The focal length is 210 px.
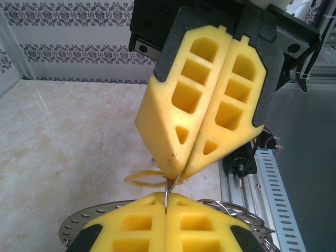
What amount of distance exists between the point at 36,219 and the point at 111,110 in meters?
0.339

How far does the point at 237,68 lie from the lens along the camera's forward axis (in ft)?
0.316

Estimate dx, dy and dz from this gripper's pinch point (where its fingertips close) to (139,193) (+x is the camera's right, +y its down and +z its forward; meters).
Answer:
(-0.053, 0.100, 0.327)

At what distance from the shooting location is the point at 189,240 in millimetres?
60

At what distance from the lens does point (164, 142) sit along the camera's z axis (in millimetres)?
81

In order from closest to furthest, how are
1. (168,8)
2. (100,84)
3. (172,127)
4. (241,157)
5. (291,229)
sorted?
1. (172,127)
2. (168,8)
3. (291,229)
4. (241,157)
5. (100,84)

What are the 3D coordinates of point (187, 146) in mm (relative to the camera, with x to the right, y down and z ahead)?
(9, 7, 79)

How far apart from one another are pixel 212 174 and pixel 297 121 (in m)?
0.309

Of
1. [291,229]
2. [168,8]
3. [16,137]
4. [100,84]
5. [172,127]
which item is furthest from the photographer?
[100,84]

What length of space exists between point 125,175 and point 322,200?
40.0 centimetres

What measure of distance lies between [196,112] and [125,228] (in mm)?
50

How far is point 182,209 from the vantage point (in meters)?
0.075

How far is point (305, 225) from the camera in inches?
14.41

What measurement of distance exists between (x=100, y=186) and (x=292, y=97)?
24.24 inches

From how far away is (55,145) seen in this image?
0.523 metres

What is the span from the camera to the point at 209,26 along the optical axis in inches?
3.57

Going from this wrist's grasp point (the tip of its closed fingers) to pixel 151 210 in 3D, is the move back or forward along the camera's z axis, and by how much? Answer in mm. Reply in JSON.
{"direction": "back", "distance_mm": 20}

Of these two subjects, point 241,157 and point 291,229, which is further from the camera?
point 241,157

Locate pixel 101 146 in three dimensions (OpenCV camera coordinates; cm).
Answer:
(-15.6, 4.7, 51.6)

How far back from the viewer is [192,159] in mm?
79

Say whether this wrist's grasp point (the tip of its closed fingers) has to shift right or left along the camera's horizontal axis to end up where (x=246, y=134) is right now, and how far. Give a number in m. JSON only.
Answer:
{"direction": "right", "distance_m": 0.033}

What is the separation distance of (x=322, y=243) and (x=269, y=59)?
0.402 metres

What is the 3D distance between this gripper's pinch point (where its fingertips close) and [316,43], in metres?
0.119

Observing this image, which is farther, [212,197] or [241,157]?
[241,157]

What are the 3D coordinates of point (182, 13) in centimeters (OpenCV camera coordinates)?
(0.8, -5.0, 8.9)

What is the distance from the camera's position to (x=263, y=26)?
0.097 m

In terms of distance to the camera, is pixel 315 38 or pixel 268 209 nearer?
pixel 315 38
